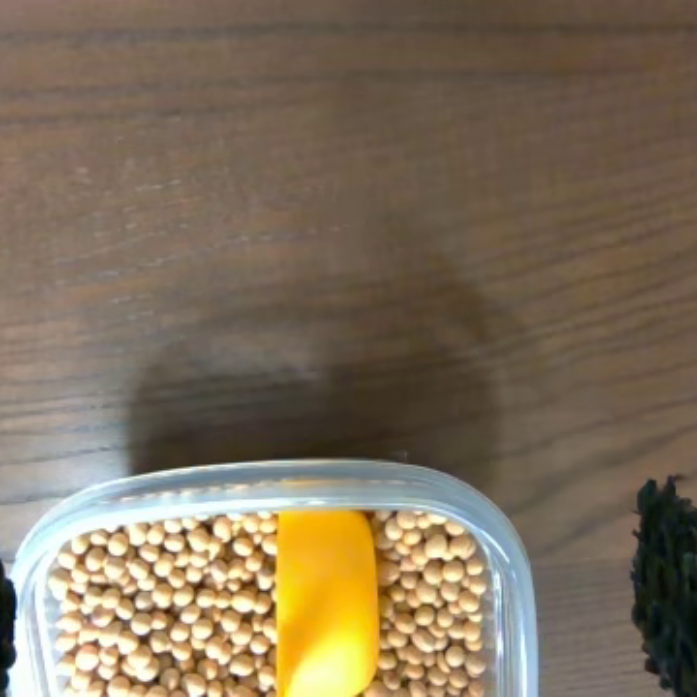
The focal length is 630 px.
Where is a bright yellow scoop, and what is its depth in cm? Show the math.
Position in the image: (328, 562)
Edge pixels: (277, 604), (376, 604)
Apparent span = 376 - 277 = 99 px
True span ≈ 3.0 cm
Distance from the camera = focal length * true span / apparent span = 630 * 3.0 / 99 = 19.1 cm
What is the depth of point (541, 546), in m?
0.260
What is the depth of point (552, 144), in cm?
23.4
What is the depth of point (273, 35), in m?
0.230
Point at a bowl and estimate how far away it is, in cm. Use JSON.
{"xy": [289, 484], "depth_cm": 18.4}
